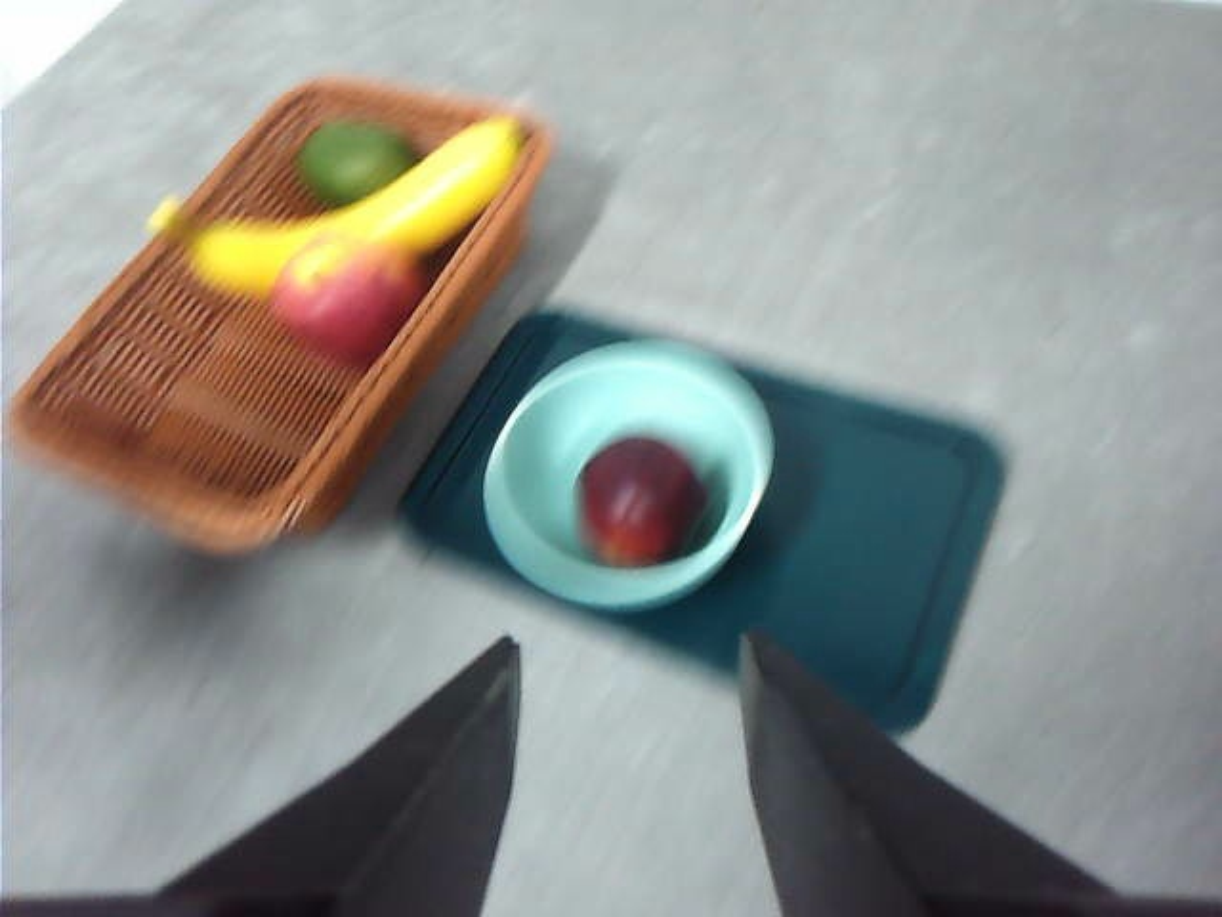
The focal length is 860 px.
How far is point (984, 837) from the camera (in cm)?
7.3
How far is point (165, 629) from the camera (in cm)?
43.2
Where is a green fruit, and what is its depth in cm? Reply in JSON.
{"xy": [354, 157], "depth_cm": 50.8}
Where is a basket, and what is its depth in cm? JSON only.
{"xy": [174, 430], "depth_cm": 48.4}
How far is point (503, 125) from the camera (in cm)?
48.5
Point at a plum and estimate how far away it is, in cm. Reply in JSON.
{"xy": [640, 497], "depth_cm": 36.3}
